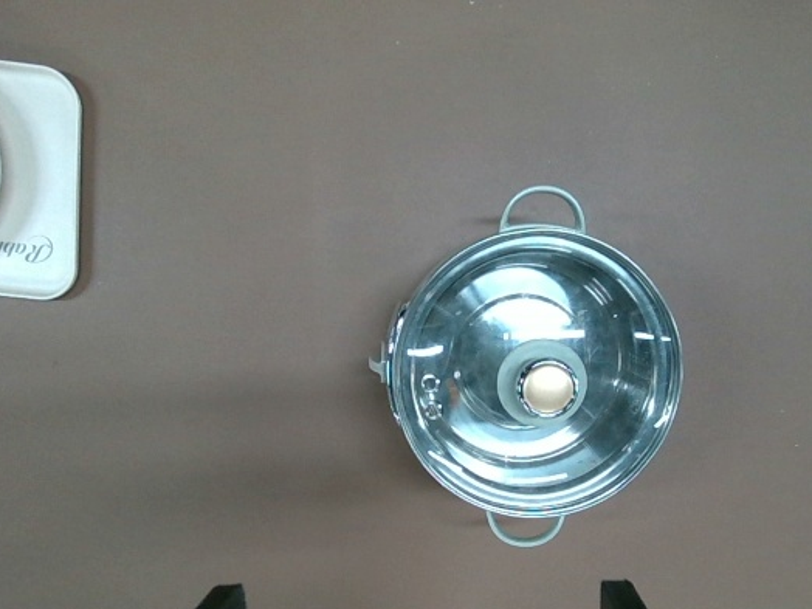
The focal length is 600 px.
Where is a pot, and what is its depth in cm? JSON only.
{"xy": [527, 364], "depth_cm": 45.4}
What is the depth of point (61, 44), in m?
0.571
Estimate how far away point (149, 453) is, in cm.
63.1
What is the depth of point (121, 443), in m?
0.628
